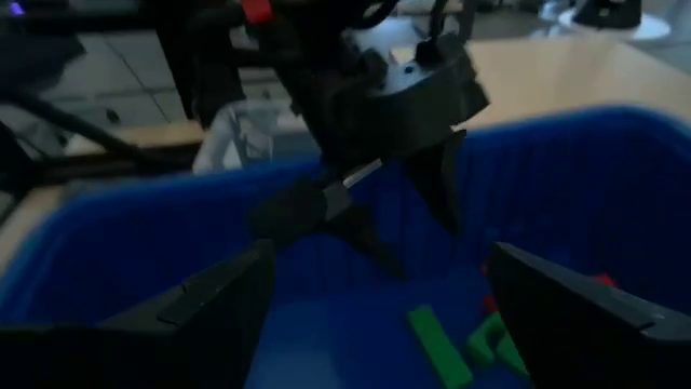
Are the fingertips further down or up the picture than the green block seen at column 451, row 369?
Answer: up
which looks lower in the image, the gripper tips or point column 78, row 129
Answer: the gripper tips
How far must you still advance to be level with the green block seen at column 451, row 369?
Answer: 6.8 in
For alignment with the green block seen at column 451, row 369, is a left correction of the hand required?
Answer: no
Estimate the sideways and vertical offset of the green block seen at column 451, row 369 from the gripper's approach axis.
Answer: 3.6 in to the right and 9.1 in down
